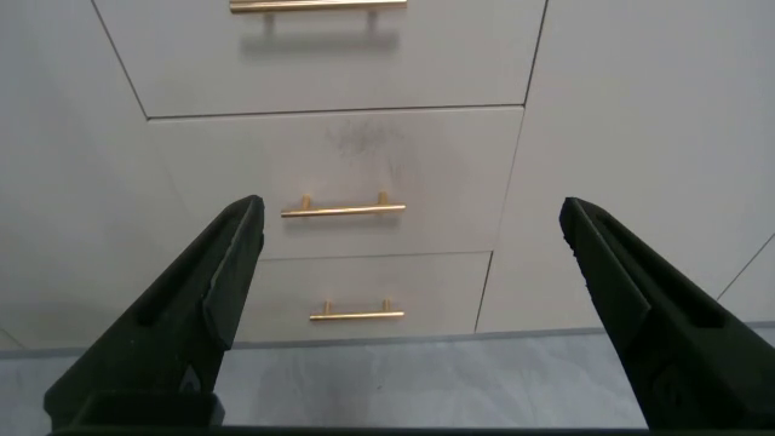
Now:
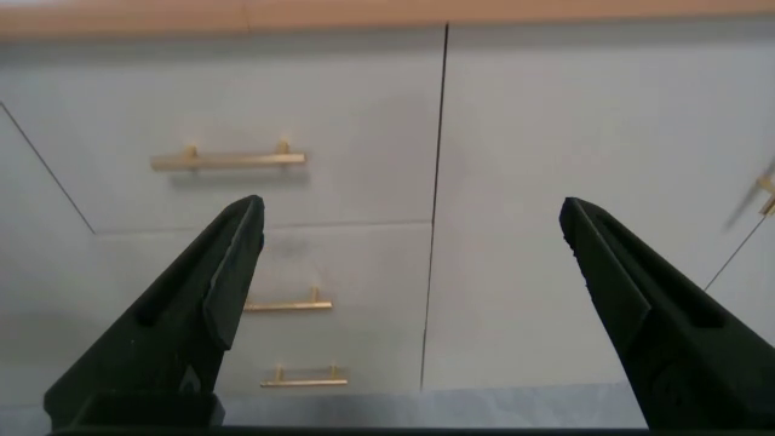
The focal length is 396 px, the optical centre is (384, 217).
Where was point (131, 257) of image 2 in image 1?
[189, 150]
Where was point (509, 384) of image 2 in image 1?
[564, 328]
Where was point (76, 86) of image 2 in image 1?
out of view
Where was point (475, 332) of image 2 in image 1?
[542, 258]
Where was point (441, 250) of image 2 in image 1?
[525, 145]
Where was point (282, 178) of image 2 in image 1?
[370, 41]
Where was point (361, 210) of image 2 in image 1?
[449, 87]
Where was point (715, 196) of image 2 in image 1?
out of view
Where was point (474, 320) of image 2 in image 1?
[543, 241]
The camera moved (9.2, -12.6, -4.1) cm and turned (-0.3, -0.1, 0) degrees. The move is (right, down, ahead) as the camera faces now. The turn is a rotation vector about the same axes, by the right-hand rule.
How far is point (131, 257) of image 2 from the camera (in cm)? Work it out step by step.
In image 1: (189, 150)
Lens distortion: small
Corrected for the turn = (189, 150) rotated by (0.3, 0.1, 0) degrees = (190, 148)
Disparity in y = 148 - 257 = -109 px
Pixels from centre = 148 - 217 = -69 px
Depth = (focal length * move down - pixels from centre * move ahead) / disparity = (396 * (-12.6) - (-69) * (-4.1)) / (-109) = (-4989.6 - 282.9) / (-109) = -5272.5 / (-109) = 48.4 cm
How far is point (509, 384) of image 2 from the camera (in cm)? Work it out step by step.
In image 1: (564, 328)
Lens distortion: small
Corrected for the turn = (564, 328) rotated by (0.3, 0.1, 0) degrees = (565, 326)
Disparity in y = 326 - 384 = -58 px
Pixels from centre = 326 - 217 = 109 px
Depth = (focal length * move down - pixels from centre * move ahead) / disparity = (396 * (-12.6) - 109 * (-4.1)) / (-58) = (-4989.6 - (-446.9)) / (-58) = -4542.7 / (-58) = 78.3 cm
